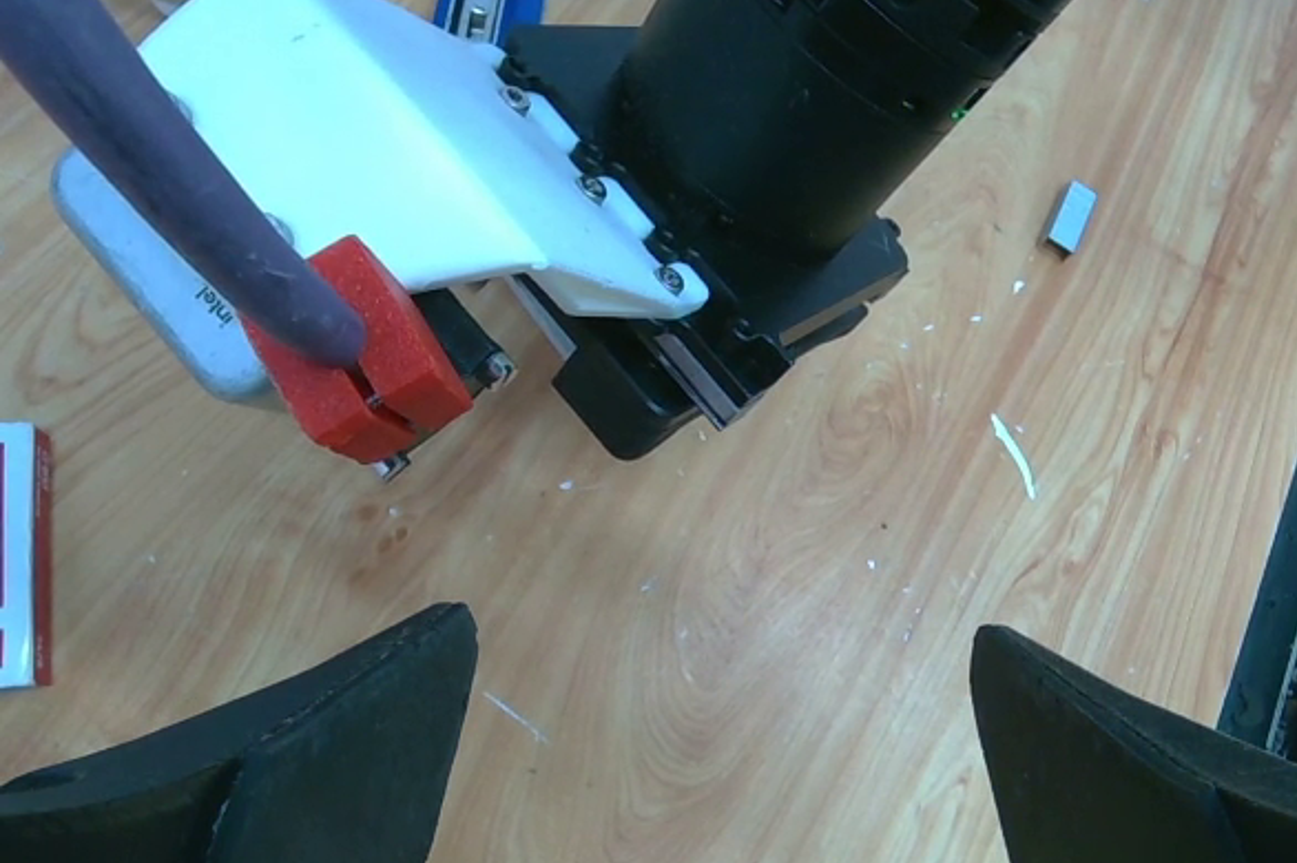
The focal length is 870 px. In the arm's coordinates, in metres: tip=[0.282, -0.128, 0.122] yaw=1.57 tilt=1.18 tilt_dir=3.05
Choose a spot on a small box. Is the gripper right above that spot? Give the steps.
Small box: pixel (27, 485)
Where the gripper would land: (635, 701)
Error right in the picture ≈ -0.162 m
Error up in the picture ≈ 0.045 m
Picture right, in the arm's axes = (cos(yaw), sin(yaw)) = (cos(1.57), sin(1.57)) = (0.001, 1.000)
Picture up, in the arm's axes = (-sin(yaw), cos(yaw)) = (-1.000, 0.001)
Move = error right × picture right + error up × picture up = -0.162 × (0.001, 1.000) + 0.045 × (-1.000, 0.001) = (-0.045, -0.162) m
New position = tip + move = (0.282, -0.128) + (-0.045, -0.162) = (0.237, -0.290) m
Distance to move = √((-0.045)² + (-0.162)²) = 0.168 m
Lined up (within 0.02 m)? 0.168 ≥ 0.02, so no
